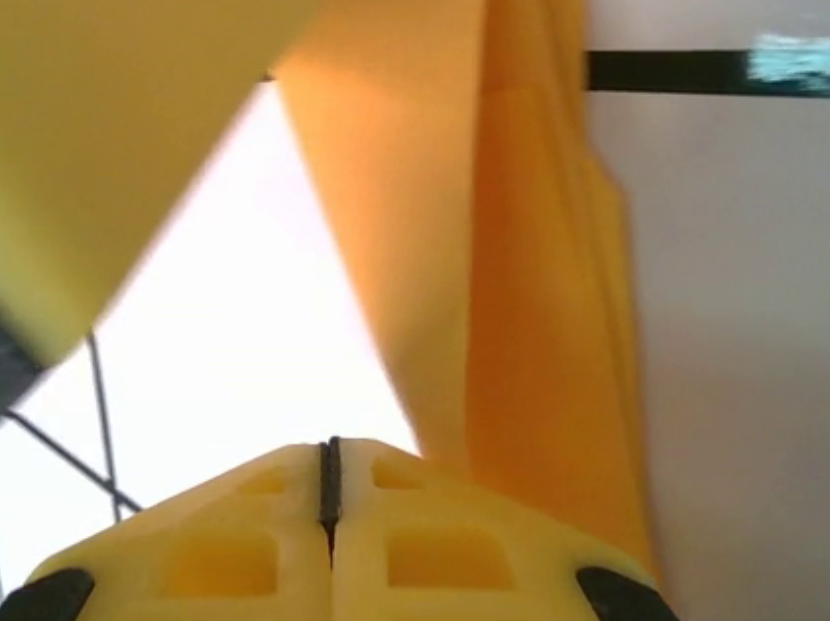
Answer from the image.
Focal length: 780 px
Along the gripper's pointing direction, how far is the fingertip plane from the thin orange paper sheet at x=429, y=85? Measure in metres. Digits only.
0.016
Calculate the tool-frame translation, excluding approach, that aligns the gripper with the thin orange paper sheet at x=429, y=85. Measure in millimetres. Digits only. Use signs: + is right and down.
+11, -45
